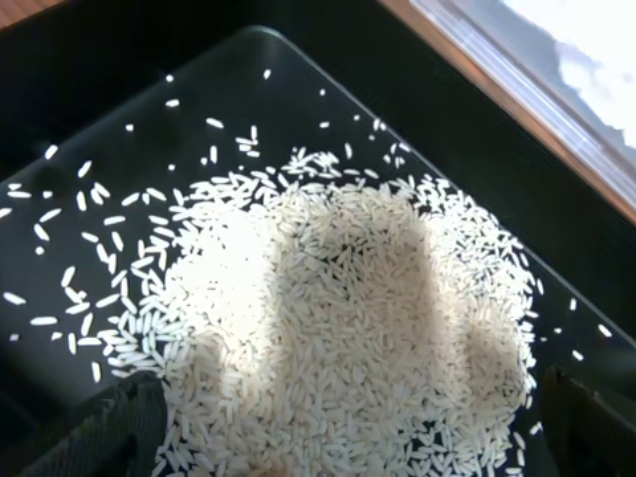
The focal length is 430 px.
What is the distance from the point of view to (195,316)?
0.146 m

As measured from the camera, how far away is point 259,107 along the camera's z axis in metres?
0.184

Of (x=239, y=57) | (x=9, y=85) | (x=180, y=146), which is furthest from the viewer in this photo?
(x=239, y=57)

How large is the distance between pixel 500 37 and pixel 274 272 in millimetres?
187

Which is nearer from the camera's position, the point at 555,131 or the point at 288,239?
the point at 288,239

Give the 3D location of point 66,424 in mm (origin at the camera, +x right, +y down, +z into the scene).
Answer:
(-38, 29, 68)

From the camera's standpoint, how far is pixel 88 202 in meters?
0.152

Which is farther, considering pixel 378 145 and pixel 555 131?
pixel 555 131

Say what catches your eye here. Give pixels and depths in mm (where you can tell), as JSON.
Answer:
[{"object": "clear tub", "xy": [611, 158]}, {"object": "white tissue", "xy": [611, 86], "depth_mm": 210}, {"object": "shallow black tray", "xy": [80, 119], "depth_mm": 158}]

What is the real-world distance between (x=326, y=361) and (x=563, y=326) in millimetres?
110

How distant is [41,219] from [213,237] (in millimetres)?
55

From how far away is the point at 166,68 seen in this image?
176 mm

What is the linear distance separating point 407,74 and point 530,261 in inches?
3.94

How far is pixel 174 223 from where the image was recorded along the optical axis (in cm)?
15.7

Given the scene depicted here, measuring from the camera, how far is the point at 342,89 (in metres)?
0.199

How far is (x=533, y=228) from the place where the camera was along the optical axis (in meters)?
0.184

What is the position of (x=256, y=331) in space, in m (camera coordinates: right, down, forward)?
(-0.021, 0.032, 0.148)

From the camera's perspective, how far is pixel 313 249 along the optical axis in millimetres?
165
